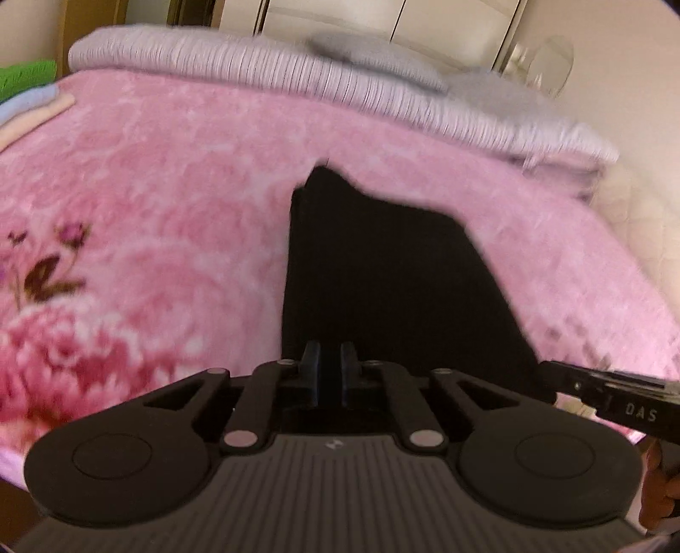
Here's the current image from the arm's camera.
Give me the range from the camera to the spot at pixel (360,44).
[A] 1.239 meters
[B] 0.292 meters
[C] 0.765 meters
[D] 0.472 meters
[C] 0.765 meters

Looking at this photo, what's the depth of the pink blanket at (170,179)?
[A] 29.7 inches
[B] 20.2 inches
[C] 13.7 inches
[C] 13.7 inches

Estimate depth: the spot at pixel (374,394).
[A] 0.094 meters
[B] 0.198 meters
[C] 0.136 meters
[A] 0.094 meters

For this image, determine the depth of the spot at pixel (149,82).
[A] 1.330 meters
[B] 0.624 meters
[B] 0.624 meters

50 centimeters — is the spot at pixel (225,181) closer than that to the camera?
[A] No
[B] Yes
[B] Yes

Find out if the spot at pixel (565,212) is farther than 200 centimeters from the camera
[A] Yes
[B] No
[B] No

